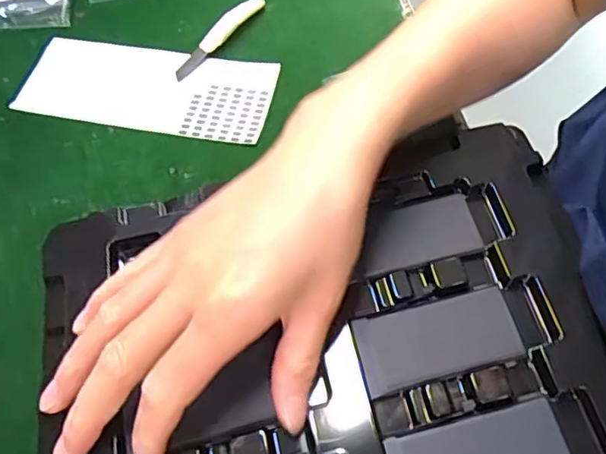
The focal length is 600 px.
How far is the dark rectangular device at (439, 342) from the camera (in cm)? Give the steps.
Edges: (361, 361), (514, 320)
Real span ≈ 7.6 cm
Span in pixels = √((514 − 361)² + (361 − 320)²) = 158 px
Distance from the camera = focal length × real span / span in pixels = 600 × 7.6 / 158 = 28.9 cm
